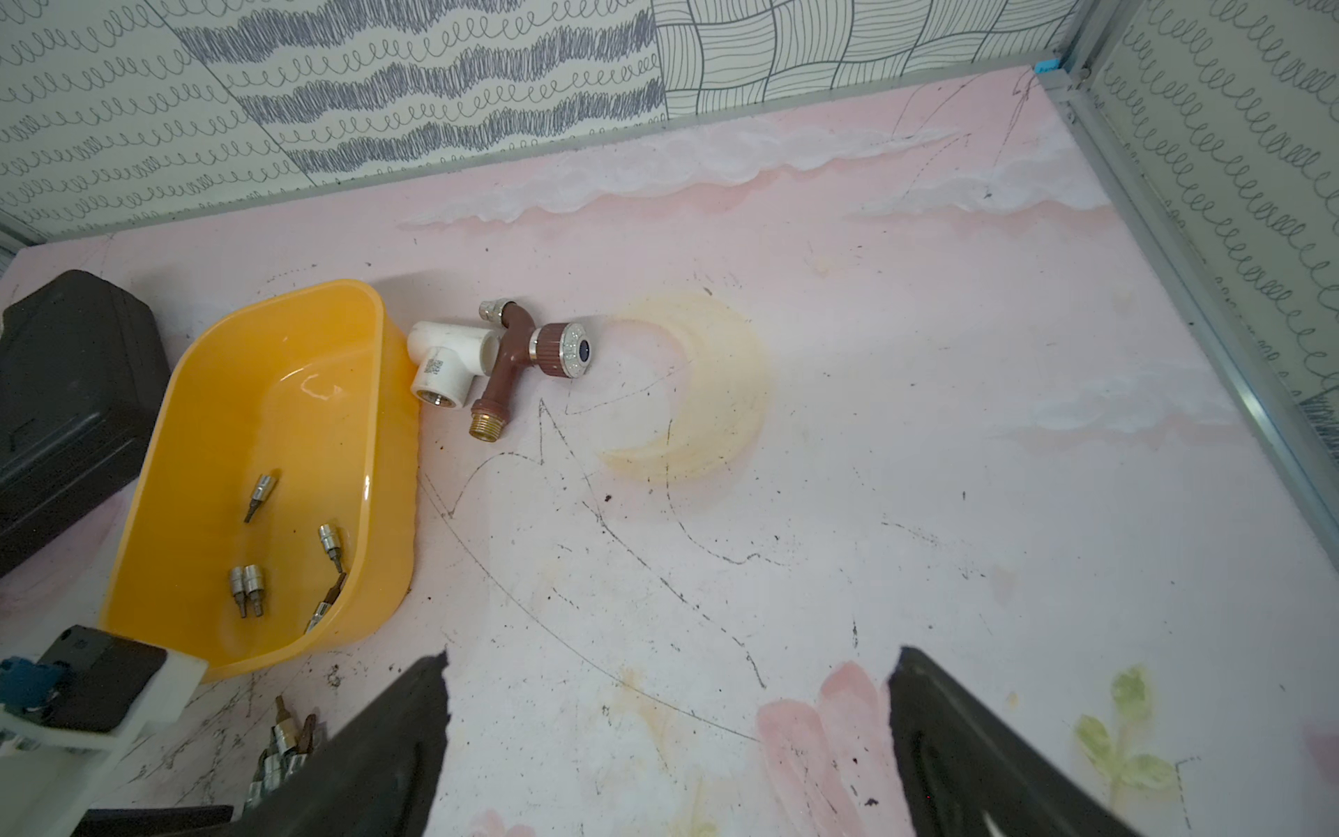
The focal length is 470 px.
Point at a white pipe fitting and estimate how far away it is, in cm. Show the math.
Pixel: (453, 353)
Edge pixels: (413, 361), (491, 370)
Span in the image = sqrt((491 - 413)^2 + (370 - 361)^2) = 79 px
Actual span ≈ 5.7 cm
Depth = focal length * actual span / span in the image = 470 * 5.7 / 79 = 33.9 cm
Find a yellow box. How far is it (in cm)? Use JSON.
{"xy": [290, 399], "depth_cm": 39.2}
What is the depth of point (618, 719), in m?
0.27
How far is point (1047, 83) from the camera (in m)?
0.43
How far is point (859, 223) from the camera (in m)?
0.38
